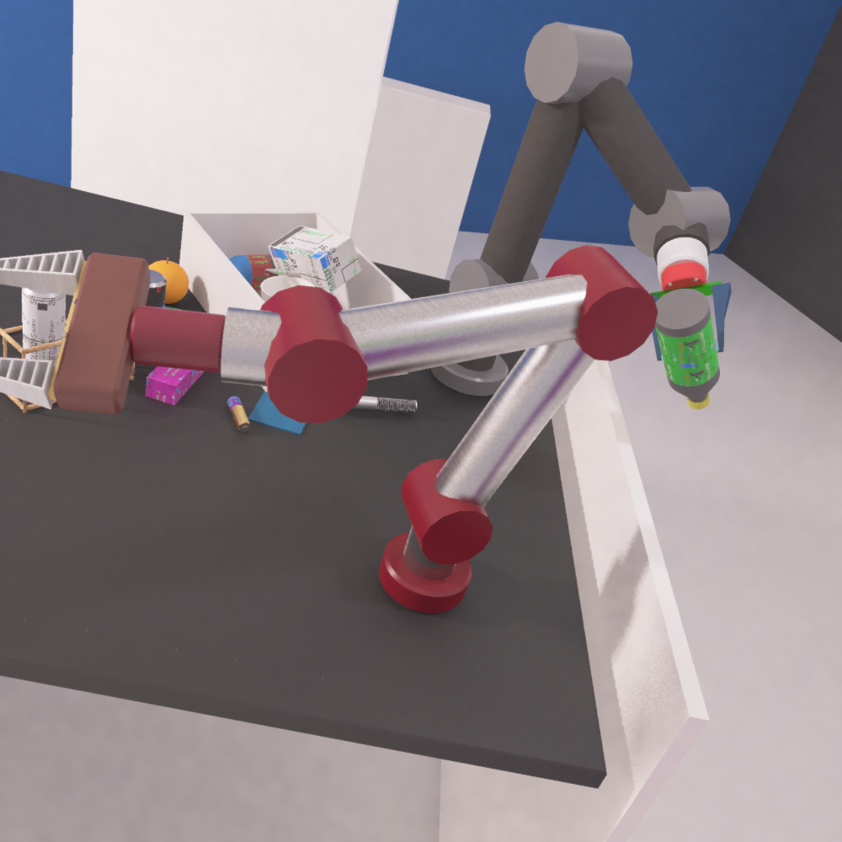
- depth from camera for the box near column 317, row 257
a: 1.35 meters b: 0.68 meters c: 2.70 meters
- a
- Along the viewing direction, how far away is the bottle near column 688, row 344?
a: 1.03 meters b: 3.52 meters c: 2.34 meters d: 1.55 meters
- a
- Compute the depth of the battery near column 239, row 414 in camera coordinates.
a: 0.63 meters b: 2.25 meters c: 1.19 meters d: 4.24 meters
- c
- Depth reading at the spot at column 261, row 302?
a: 3.12 meters b: 1.26 meters c: 0.80 meters d: 1.98 meters
- b
- How much distance lies between the box near column 317, row 257 and the spot at column 268, row 231, point to point?
a: 0.25 meters b: 0.38 meters
- a
- Which one is deeper in the image, the spot at column 243, row 225 or the spot at column 734, row 691?
a: the spot at column 243, row 225 b: the spot at column 734, row 691
- b
- Looking at this photo, what's the depth of the spot at column 406, row 583?
a: 0.97 meters b: 0.24 meters c: 0.49 meters d: 0.12 meters
- a
- Tell me if the spot at column 467, row 396 is nearer to the camera than 0.7 meters.
a: Yes b: No
- b
